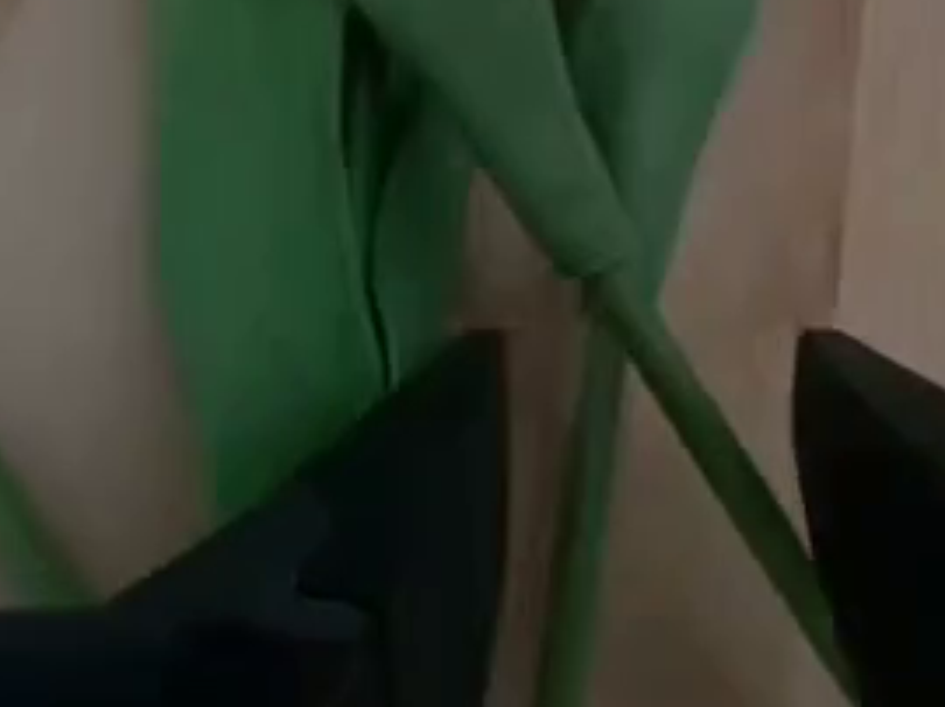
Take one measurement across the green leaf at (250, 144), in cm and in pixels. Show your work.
Physical size ~ 1.8 cm
Opposite edges: (154, 155), (342, 135)
Size in the image = sqrt((342 - 154)**2 + (155 - 135)**2) = 189 px
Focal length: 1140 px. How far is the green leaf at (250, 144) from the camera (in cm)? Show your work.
Depth = focal length * physical size / size in the image = 1140 * 1.8 / 189 = 10.9 cm
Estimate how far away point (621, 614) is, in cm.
11.8
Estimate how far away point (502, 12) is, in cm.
9.9
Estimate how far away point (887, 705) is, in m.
0.08
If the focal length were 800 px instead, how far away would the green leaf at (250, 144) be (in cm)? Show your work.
Depth = focal length * physical size / size in the image = 800 * 1.8 / 189 = 7.6 cm
